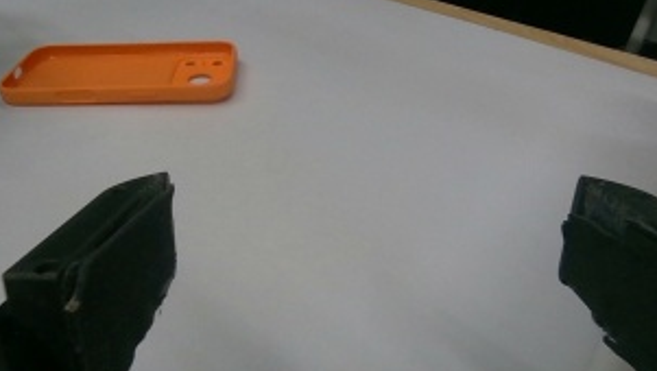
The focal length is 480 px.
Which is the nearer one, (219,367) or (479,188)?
(219,367)

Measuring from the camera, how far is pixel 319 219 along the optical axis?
0.770 ft

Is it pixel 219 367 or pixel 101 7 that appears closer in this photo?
pixel 219 367

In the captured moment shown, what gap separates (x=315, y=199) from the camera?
24.6cm

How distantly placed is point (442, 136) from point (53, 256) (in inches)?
10.32

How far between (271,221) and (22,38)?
1.025 ft

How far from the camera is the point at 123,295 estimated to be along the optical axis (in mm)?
71

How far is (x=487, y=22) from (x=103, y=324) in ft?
1.753

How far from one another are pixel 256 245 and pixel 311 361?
0.206ft

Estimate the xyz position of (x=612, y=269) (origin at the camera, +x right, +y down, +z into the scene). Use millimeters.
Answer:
(48, 14, 80)

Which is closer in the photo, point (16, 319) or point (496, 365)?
point (16, 319)

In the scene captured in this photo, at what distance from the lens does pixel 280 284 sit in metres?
0.202

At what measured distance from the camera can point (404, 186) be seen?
25.7 cm

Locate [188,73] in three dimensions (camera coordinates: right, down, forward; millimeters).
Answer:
(-103, -83, 344)

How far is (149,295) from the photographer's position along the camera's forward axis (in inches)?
3.13

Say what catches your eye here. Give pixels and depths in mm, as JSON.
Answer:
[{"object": "case", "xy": [118, 75], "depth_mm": 341}]

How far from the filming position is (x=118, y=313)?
0.070m

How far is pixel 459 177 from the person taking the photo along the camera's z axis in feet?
0.871
